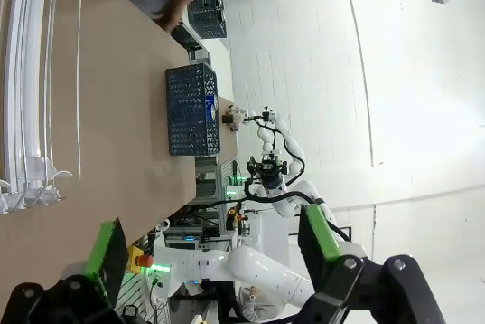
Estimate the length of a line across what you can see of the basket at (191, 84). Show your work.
Real size ≈ 27.0 cm
Edges: (189, 65), (195, 154)
Size in the image = √((195 - 189)² + (154 - 65)²) = 89 px
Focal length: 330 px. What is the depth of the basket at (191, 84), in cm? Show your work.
Distance from the camera = focal length · real size / size in the image = 330 · 27.0 / 89 = 100.1 cm
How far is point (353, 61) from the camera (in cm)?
418.8
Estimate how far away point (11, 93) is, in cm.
37.9
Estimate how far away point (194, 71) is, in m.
0.963
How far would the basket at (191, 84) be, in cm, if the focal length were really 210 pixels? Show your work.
Distance from the camera = focal length · real size / size in the image = 210 · 27.0 / 89 = 63.7 cm
